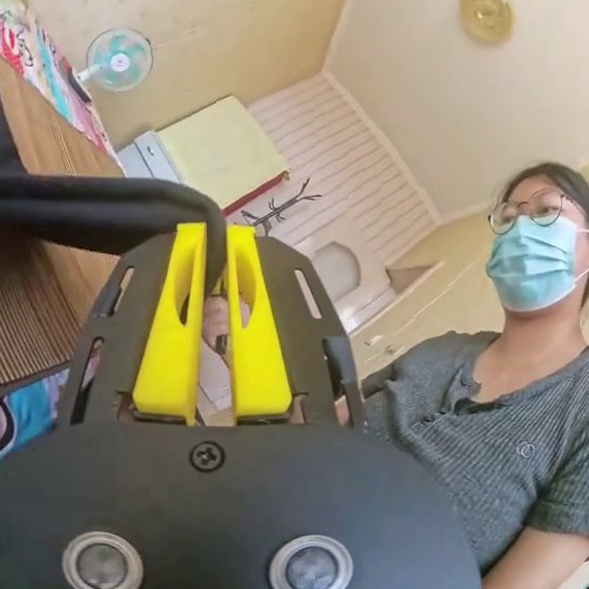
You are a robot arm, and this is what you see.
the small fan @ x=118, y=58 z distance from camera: 0.98 m
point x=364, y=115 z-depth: 3.05 m
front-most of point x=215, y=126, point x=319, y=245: point x=215, y=126
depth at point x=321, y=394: 0.07 m
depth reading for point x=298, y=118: 2.89 m
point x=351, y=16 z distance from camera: 2.02 m
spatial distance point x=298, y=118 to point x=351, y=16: 1.29 m
